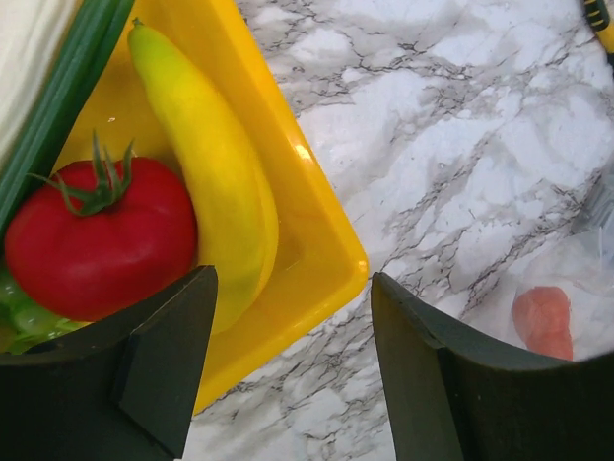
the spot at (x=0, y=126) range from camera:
158 mm.
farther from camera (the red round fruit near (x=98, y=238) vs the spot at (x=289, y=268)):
The spot at (x=289, y=268).
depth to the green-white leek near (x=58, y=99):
161 mm.
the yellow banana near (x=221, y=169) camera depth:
177 mm.
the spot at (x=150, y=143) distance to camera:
226 mm.
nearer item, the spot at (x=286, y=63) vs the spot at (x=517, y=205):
The spot at (x=286, y=63).
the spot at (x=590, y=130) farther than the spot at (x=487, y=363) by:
302 mm.
